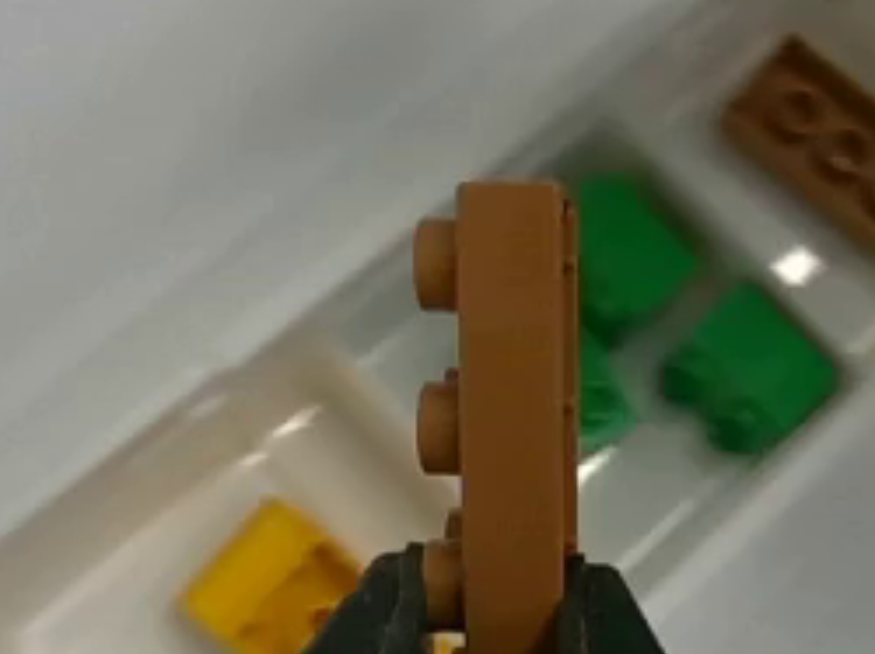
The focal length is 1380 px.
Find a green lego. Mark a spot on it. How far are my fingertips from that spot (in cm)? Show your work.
Where the fingertips would meet: at (503, 595), depth: about 14.9 cm
Green lego: at (750, 372), depth: about 30.5 cm
Forward = object depth - fingertip depth = 30.5 - 14.9 = 15.6 cm
Right of the fingertips: about 4.8 cm
Down from the fingertips: about -3.0 cm
Straight-line distance = sqrt(forward^2 + right^2 + down^2) = sqrt(15.6^2 + 4.8^2 + (-3.0)^2) = 16.6 cm
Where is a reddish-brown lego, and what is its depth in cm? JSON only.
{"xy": [806, 124], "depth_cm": 34.9}
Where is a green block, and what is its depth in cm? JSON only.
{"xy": [635, 264], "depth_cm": 30.8}
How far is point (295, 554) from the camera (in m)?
0.29
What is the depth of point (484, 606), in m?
0.12
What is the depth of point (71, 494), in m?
0.26
